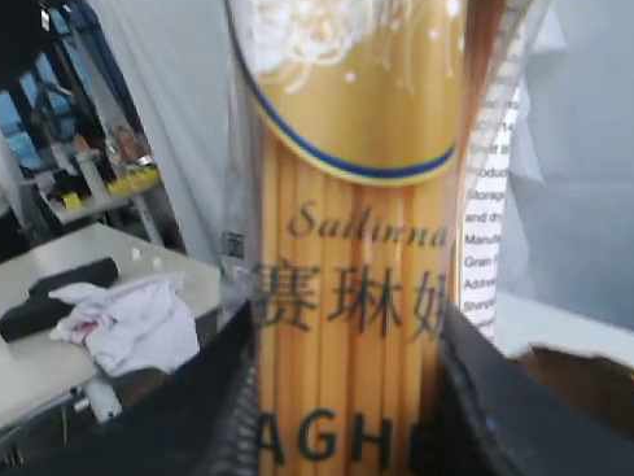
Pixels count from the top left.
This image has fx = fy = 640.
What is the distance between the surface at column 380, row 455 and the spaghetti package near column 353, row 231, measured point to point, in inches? 1.3
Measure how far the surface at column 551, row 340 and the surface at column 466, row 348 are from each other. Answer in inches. 33.7
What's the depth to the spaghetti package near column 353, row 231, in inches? 3.4
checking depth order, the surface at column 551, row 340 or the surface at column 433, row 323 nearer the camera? surface at column 433, row 323
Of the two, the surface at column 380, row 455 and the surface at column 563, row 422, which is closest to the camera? surface at column 563, row 422
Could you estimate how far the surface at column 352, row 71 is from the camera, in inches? 3.2
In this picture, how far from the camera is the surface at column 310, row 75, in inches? 3.2
